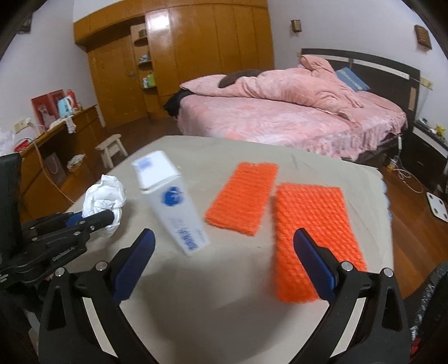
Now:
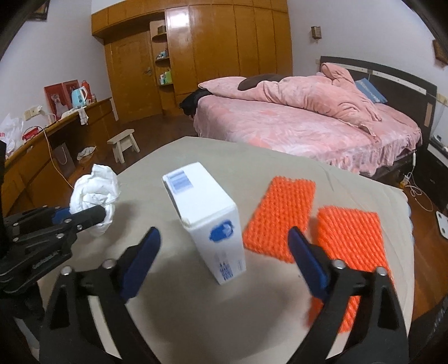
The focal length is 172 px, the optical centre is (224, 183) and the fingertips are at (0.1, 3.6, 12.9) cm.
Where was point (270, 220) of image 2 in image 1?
[231, 199]
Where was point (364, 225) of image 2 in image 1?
[324, 199]
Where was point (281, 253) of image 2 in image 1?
[240, 226]
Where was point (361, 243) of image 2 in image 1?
[322, 216]
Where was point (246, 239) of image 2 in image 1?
[208, 215]
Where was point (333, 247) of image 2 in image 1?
[289, 219]
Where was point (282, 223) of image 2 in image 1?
[242, 200]
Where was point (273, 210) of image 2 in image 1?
[234, 190]
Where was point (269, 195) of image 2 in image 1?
[232, 178]
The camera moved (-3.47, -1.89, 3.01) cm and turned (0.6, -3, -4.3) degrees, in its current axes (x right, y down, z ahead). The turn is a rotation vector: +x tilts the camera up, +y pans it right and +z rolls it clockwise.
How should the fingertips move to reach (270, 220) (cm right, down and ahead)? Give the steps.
Match in image 1: (231, 199)
Lens distortion: too large to triangulate
Estimated depth ~ 19.1 cm
Right of the camera ~ 5.3 cm
Down from the camera ~ 4.2 cm
Offset = (right, down, depth) - fingertips = (5.3, 4.2, 19.1) - (0.1, 3.6, 12.9) = (5.2, 0.6, 6.2) cm
Would the fingertips close on that exact spot? no
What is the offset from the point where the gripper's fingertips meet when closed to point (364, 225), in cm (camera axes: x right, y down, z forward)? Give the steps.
Match in image 1: (324, 199)
Lens distortion: too large to triangulate
Estimated depth ~ 14.9 cm
Right of the camera ~ 16.5 cm
Down from the camera ~ 4.9 cm
Offset = (right, down, depth) - fingertips = (16.5, 4.9, 14.9) - (0.1, 3.6, 12.9) = (16.4, 1.3, 2.0) cm
Would the fingertips close on that exact spot? no
